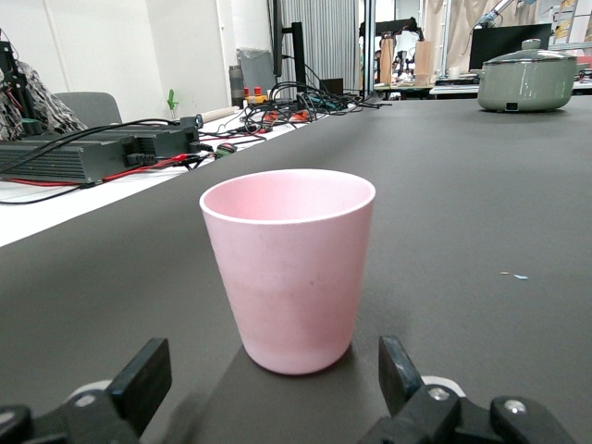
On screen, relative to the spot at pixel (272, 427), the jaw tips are higher.
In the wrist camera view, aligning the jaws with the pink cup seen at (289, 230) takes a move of 0.3 inches to the right and 2.5 inches up.
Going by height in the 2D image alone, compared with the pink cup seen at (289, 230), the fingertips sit lower.
